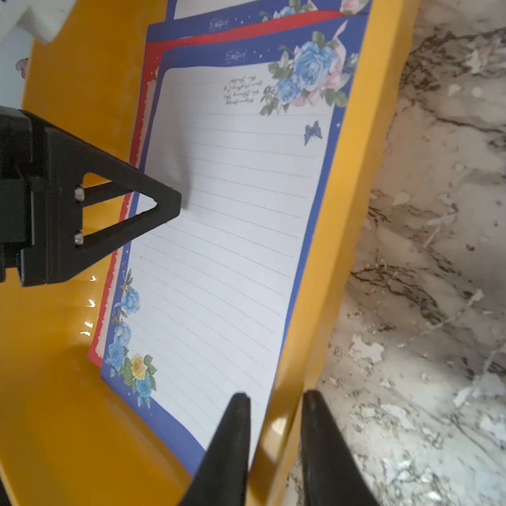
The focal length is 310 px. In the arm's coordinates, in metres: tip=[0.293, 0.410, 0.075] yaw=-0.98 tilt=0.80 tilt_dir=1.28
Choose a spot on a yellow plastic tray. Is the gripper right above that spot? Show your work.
Yellow plastic tray: at (78, 454)
Going straight down, the gripper lands at: (269, 412)
Offset right in the image ≈ -0.174 m
Offset up in the image ≈ -0.073 m
Image right, in the arm's axes = (cos(yaw), sin(yaw)) = (cos(-0.98), sin(-0.98)) = (0.557, -0.830)
Image up, in the arm's axes = (-sin(yaw), cos(yaw)) = (0.830, 0.557)
Move = offset right × image right + offset up × image up = -0.174 × (0.557, -0.830) + (-0.073) × (0.830, 0.557) = (-0.158, 0.104) m
Goal = tip + move = (0.293, 0.410) + (-0.158, 0.104) = (0.135, 0.514) m
Distance to move = √((-0.158)² + 0.104²) = 0.189 m
Lined up (within 0.02 m)? 0.189 ≥ 0.02, so no
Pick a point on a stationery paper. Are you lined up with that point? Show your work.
Stationery paper: at (251, 98)
Going straight down, the gripper lands at: (269, 412)
Offset right in the image ≈ -0.043 m
Offset up in the image ≈ 0.133 m
Image right, in the arm's axes = (cos(yaw), sin(yaw)) = (cos(-0.98), sin(-0.98)) = (0.557, -0.830)
Image up, in the arm's axes = (-sin(yaw), cos(yaw)) = (0.830, 0.557)
Move = offset right × image right + offset up × image up = -0.043 × (0.557, -0.830) + 0.133 × (0.830, 0.557) = (0.086, 0.110) m
Goal = tip + move = (0.293, 0.410) + (0.086, 0.110) = (0.379, 0.520) m
Distance to move = √(0.086² + 0.110²) = 0.140 m
Lined up (within 0.02 m)? 0.140 ≥ 0.02, so no
